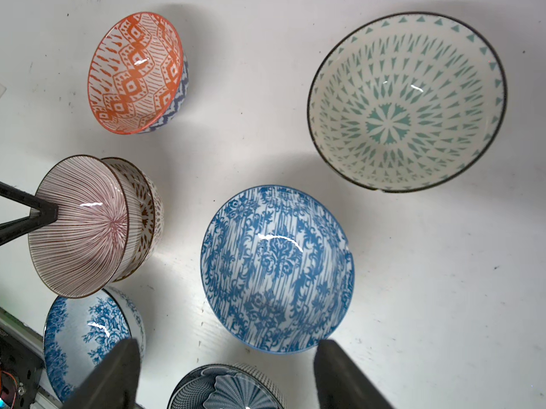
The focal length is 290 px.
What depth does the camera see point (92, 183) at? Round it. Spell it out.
Twenty-five centimetres

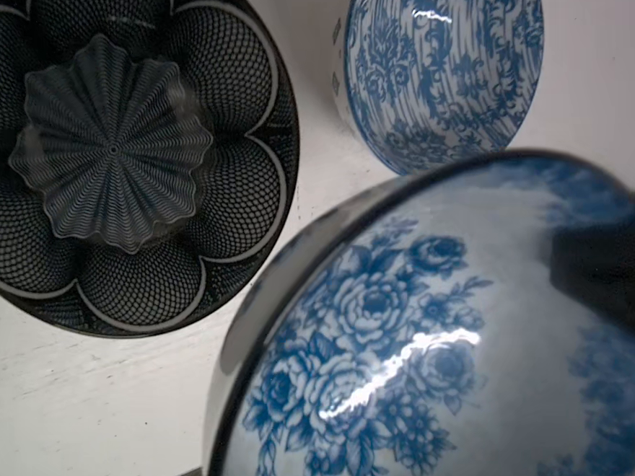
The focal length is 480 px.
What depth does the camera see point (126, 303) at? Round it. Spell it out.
Sixteen centimetres

